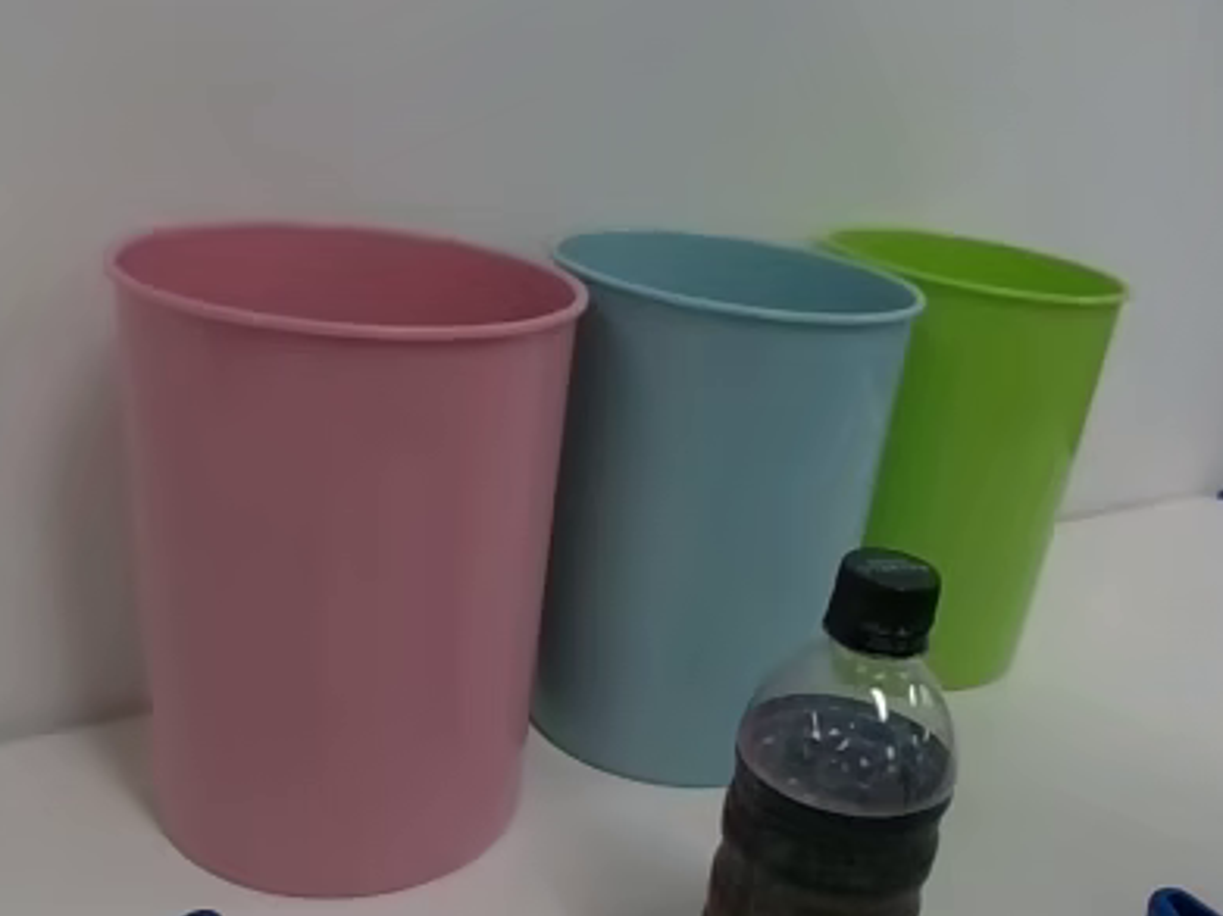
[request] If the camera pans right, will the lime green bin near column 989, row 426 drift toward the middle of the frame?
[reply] yes
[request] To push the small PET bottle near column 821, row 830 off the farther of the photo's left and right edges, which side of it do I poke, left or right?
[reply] right
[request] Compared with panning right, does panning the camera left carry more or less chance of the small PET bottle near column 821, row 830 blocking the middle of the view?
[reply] less
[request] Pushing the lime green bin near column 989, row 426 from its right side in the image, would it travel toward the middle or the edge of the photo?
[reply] the middle
